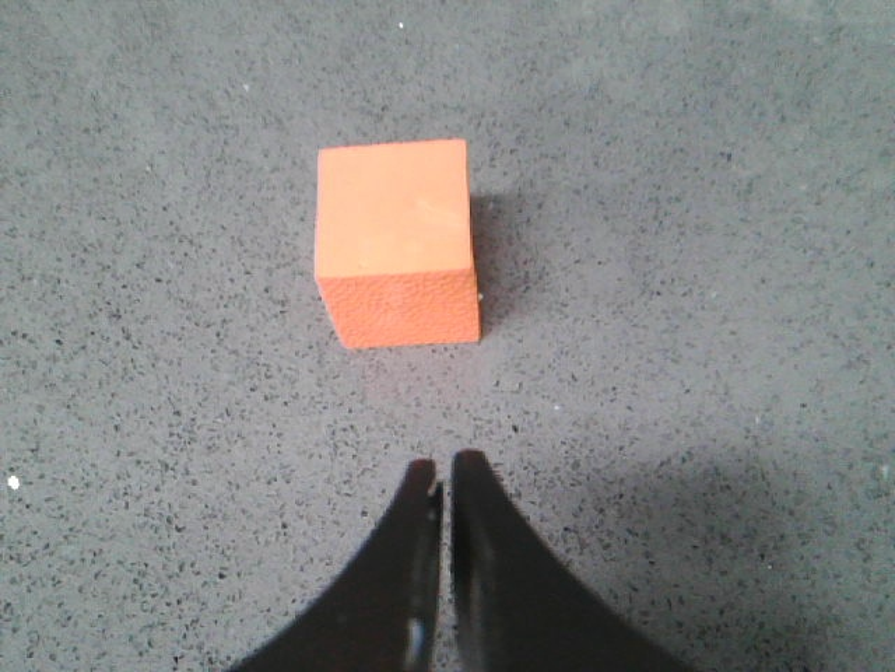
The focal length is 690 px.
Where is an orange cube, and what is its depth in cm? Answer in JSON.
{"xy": [393, 259], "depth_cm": 24.8}
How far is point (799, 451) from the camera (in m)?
0.266
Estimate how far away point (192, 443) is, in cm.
28.2
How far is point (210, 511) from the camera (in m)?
0.267
